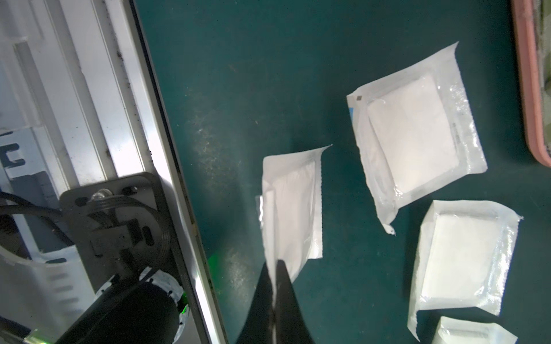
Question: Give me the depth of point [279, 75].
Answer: 14.1 cm

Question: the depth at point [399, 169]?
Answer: 15.3 cm

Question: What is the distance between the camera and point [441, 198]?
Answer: 16.0 cm

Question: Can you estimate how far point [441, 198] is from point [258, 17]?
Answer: 19.6 cm

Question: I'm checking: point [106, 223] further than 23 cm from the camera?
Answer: no

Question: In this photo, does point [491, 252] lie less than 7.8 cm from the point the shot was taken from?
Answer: no

